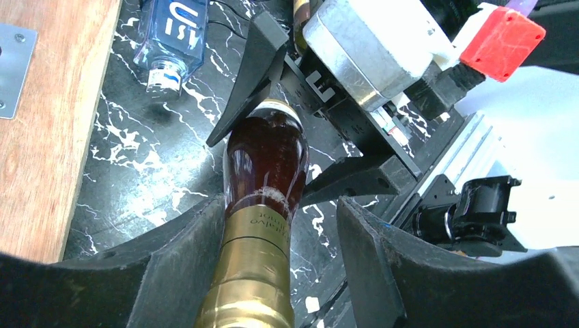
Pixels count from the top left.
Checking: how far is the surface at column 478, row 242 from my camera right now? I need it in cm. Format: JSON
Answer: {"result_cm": 34.8}
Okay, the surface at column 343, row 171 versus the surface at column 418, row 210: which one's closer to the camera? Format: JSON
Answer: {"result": "surface at column 343, row 171"}
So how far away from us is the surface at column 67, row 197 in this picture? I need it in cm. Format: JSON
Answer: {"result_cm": 28.3}
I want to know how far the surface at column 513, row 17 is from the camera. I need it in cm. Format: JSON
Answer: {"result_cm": 8.7}
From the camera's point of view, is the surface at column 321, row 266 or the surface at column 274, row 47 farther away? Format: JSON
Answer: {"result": "surface at column 321, row 266"}
